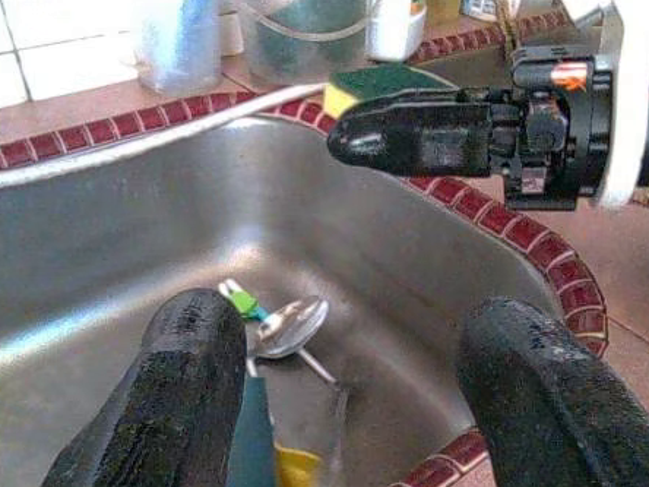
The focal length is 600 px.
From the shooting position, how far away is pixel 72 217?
406 mm

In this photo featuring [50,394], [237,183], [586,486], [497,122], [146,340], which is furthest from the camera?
[237,183]

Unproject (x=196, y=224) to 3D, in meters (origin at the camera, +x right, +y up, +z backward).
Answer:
(-0.104, 0.015, -0.473)

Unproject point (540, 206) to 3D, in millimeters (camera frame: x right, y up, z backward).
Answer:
(85, 14, -236)

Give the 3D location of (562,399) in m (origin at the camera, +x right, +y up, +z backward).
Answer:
(0.029, -0.019, -0.072)

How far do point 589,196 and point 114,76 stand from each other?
372 mm

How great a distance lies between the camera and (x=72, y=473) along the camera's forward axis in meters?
0.061

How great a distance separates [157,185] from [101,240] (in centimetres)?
5.8

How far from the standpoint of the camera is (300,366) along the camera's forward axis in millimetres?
435

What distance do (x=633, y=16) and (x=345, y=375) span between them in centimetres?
29.1

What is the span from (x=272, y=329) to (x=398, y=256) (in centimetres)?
12.0

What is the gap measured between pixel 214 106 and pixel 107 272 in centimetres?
15.1

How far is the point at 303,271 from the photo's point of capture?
48.5cm

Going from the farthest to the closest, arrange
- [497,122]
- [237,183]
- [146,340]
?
[237,183] > [497,122] > [146,340]

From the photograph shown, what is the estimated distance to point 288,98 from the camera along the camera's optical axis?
44.5 cm

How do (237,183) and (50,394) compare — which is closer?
(50,394)

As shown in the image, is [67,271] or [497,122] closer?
[497,122]

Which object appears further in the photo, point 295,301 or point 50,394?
point 295,301

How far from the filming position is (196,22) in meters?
0.426

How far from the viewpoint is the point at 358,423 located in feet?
1.294

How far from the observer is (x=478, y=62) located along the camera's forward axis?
61.1 centimetres

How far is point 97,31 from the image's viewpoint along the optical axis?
0.446 m

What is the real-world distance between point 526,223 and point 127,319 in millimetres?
304
